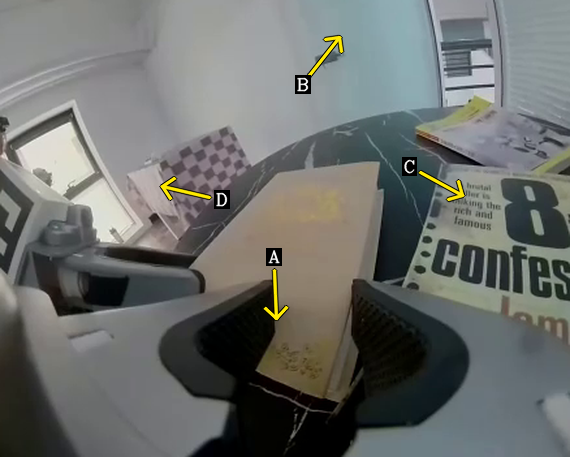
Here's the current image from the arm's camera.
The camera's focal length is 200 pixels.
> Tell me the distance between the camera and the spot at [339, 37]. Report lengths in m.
0.903 metres or so.
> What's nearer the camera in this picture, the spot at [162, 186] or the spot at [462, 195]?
The spot at [462, 195], it seems.
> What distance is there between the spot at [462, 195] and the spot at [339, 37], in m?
~1.496 metres
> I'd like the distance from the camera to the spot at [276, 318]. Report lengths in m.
I'd say 0.124 metres.
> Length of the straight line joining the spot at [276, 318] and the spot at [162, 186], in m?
Roughly 1.270 metres.
